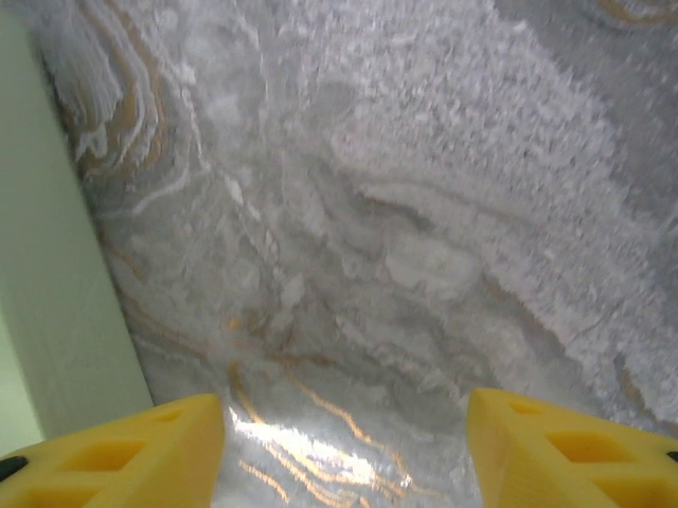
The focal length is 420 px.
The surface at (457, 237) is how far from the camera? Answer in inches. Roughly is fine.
4 inches, roughly.

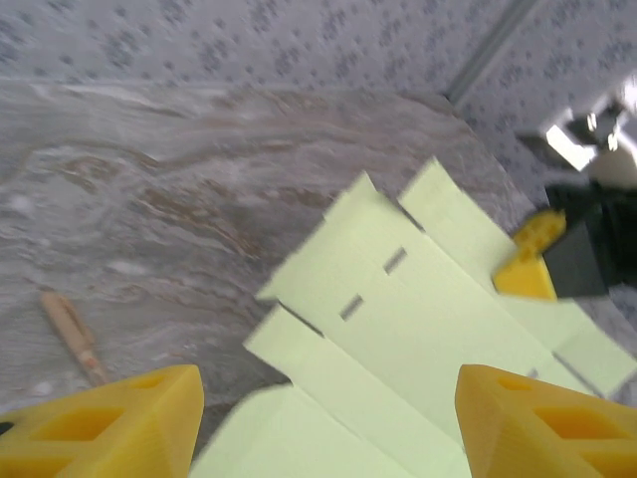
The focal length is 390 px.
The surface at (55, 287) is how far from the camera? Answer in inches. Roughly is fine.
13 inches, roughly.

